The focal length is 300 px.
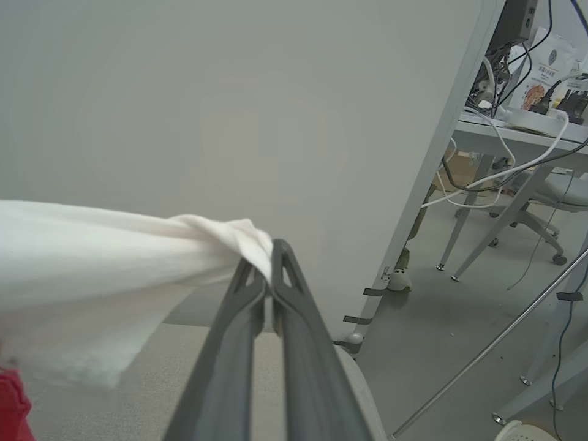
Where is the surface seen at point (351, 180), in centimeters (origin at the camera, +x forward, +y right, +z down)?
(58.0, 10.8, -7.4)

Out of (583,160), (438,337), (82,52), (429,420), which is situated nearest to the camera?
(82,52)

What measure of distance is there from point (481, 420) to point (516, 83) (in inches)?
38.94

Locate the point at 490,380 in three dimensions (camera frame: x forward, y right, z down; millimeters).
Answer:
(1148, 711, 582)

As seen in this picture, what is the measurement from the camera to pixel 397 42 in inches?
18.49

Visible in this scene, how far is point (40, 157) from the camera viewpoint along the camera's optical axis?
1.755ft

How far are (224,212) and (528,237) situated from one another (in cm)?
248.6

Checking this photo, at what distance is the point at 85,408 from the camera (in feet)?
1.12

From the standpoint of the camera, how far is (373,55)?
0.48m

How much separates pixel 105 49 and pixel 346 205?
1.665 feet

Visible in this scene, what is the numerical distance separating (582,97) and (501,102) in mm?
172

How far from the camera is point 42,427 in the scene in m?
0.31

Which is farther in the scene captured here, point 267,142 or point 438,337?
point 438,337

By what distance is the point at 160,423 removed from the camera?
35.5 cm

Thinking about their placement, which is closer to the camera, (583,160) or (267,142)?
(267,142)

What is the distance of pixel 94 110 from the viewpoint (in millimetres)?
497

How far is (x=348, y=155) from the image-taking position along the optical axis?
55.4cm
